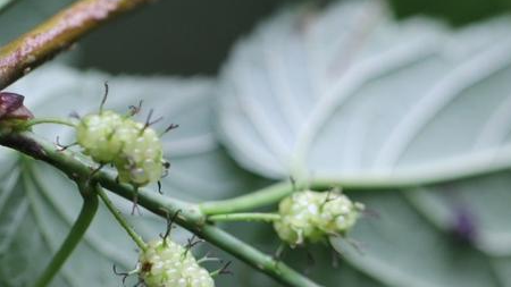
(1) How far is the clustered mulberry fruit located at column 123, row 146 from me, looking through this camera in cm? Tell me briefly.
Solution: About 16.6cm.
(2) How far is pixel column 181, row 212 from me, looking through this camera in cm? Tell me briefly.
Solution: About 17.4cm.
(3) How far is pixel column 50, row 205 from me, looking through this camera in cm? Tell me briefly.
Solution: About 21.7cm.
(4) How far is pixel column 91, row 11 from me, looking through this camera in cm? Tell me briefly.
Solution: About 21.0cm.
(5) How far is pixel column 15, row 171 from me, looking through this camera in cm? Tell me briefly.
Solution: About 21.2cm.
